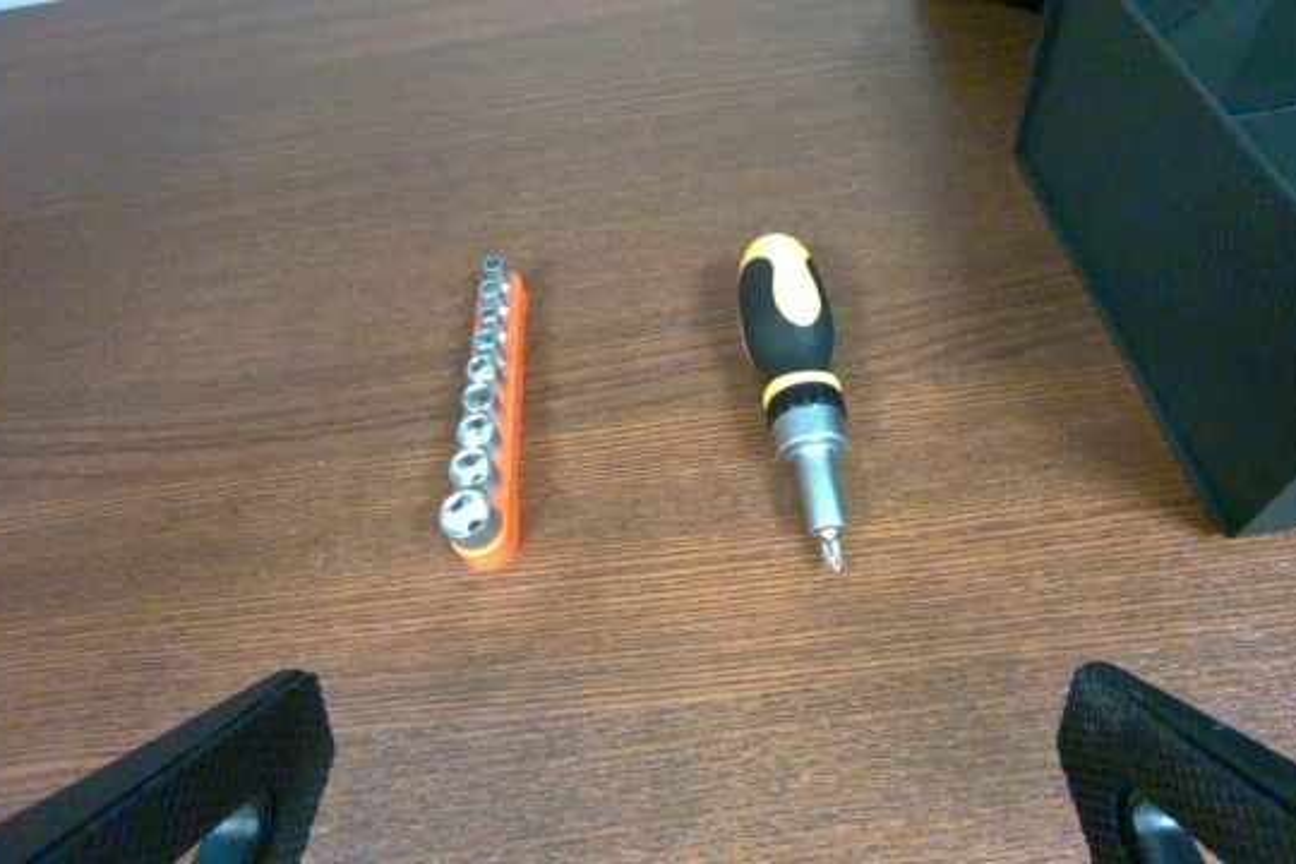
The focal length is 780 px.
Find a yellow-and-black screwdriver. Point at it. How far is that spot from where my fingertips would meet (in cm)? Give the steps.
Where the fingertips would meet: at (691, 709), depth: about 9.5 cm
Yellow-and-black screwdriver: at (786, 310), depth: about 24.7 cm
Forward = object depth - fingertip depth = 24.7 - 9.5 = 15.2 cm
Right of the fingertips: about 2.8 cm
Down from the fingertips: about -7.3 cm
Total distance = sqrt(forward^2 + right^2 + down^2) = sqrt(15.2^2 + 2.8^2 + (-7.3)^2) = 17.1 cm
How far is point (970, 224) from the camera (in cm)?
29.9
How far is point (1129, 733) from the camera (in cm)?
8.2
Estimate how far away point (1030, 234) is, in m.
0.293
